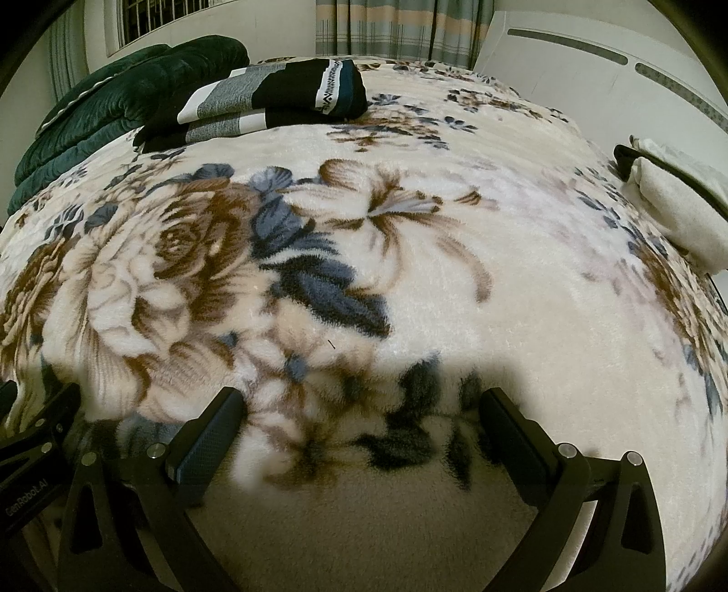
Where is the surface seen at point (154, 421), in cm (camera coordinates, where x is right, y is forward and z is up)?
(-9.0, 8.3, -4.7)

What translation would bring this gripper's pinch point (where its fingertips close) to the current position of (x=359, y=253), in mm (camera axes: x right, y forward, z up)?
(-6, 11, 64)

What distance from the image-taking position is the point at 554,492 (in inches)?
1.85

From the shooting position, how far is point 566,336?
12.0cm

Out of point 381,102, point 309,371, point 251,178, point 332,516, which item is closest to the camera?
point 332,516

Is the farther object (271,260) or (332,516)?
(271,260)

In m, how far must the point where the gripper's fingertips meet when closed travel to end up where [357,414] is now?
0.031

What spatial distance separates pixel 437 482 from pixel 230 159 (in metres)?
0.278

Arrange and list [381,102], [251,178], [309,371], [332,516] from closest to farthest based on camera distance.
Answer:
[332,516], [309,371], [251,178], [381,102]

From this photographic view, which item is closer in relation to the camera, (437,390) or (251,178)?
(437,390)

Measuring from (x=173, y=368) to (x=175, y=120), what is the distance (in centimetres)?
29.5

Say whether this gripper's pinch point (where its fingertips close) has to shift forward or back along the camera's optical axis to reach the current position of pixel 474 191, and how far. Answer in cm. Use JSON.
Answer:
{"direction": "forward", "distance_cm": 6.1}

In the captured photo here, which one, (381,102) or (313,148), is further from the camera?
(381,102)

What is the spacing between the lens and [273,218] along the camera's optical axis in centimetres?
15.2

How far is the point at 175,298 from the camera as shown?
0.381 feet

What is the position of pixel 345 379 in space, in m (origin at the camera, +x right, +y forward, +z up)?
(-0.009, 0.104, -0.027)

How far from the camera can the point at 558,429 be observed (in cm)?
9.3

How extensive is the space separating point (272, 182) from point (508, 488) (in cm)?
22.6

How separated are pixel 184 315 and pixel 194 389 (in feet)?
0.125

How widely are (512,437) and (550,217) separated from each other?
0.186m

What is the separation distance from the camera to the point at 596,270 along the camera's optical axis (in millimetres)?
152

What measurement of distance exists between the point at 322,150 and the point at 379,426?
0.736 feet

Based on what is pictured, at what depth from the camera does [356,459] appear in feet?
0.292

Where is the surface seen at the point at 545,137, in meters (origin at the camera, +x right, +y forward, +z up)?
(0.300, 0.336, 0.290)

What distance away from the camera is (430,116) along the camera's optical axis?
303 mm

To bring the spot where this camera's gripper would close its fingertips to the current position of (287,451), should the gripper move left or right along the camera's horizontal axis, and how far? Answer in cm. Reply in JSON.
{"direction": "left", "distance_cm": 3.0}

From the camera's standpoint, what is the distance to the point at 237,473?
0.080 metres
